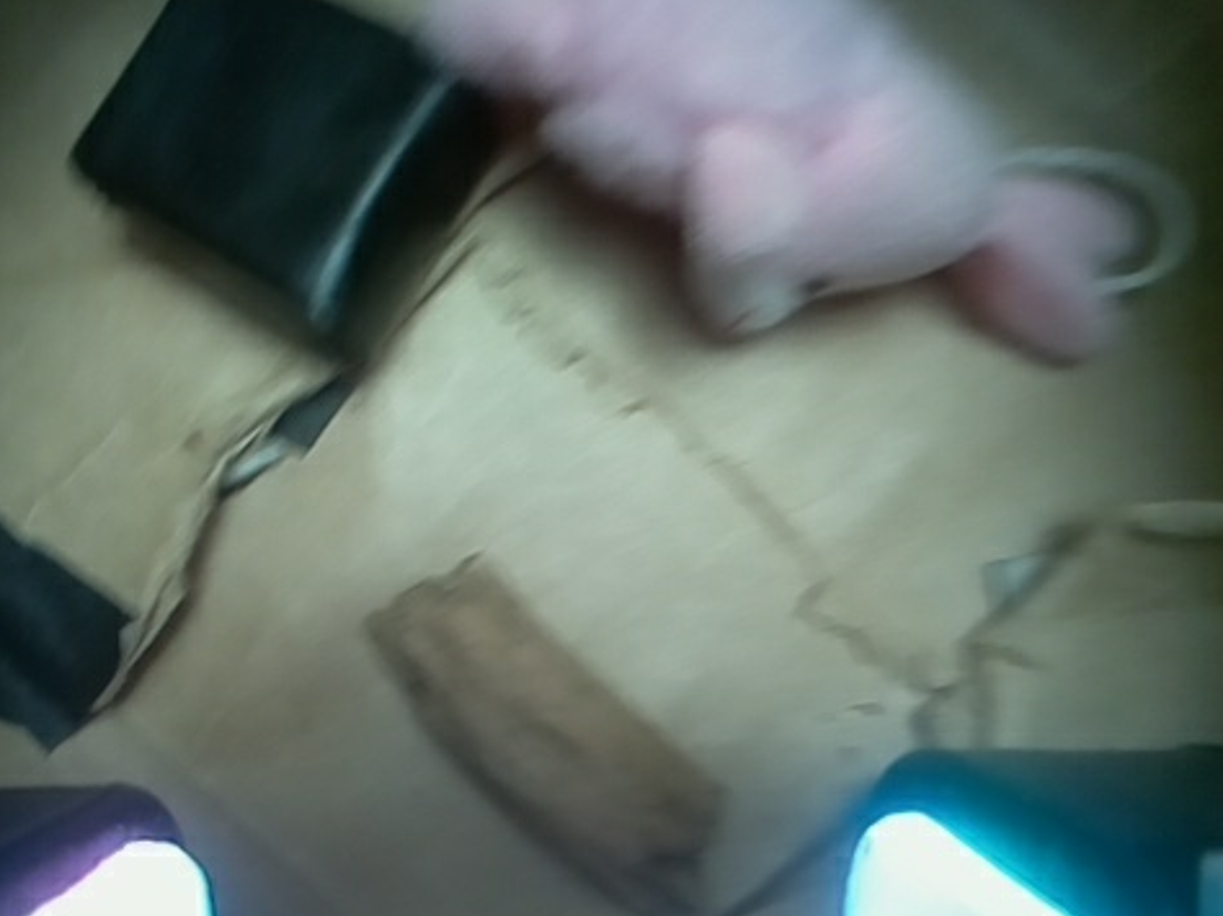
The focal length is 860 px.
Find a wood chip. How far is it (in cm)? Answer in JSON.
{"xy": [537, 739], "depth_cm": 11.8}
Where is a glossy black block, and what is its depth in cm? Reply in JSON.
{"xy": [272, 130], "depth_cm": 11.1}
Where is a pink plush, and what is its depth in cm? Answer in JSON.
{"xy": [785, 130], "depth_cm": 9.7}
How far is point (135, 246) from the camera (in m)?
0.13
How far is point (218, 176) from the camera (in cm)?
11.1
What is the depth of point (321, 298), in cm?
10.9
